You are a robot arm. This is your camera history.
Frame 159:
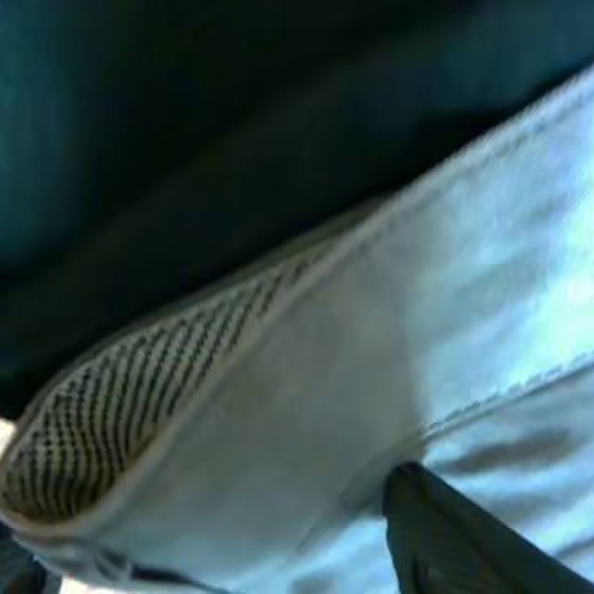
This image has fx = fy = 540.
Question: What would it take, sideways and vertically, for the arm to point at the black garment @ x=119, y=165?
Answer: Slide 1.5cm to the left and 5.7cm up.

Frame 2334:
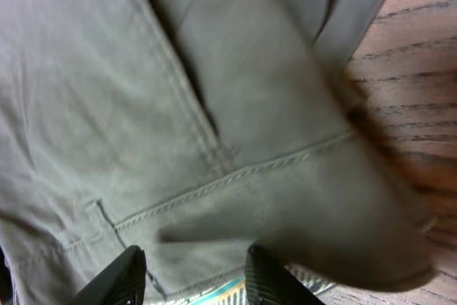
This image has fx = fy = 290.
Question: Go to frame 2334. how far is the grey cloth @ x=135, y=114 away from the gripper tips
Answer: Something like 7.3cm.

